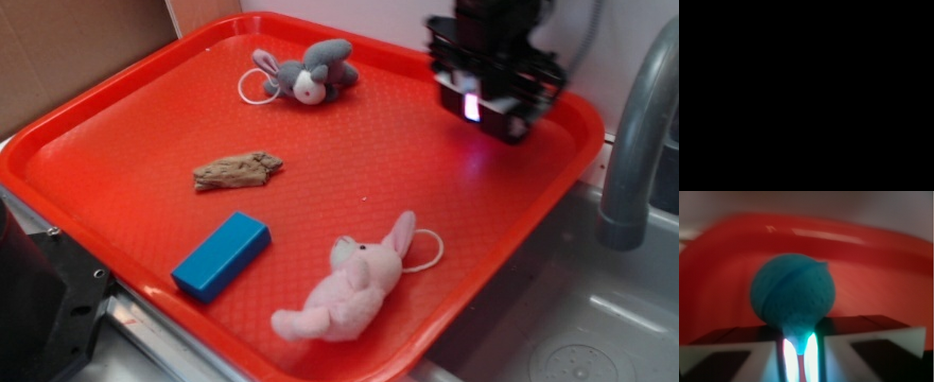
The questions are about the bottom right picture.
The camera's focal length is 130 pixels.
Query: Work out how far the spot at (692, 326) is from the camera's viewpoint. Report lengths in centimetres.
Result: It's about 9 cm away.
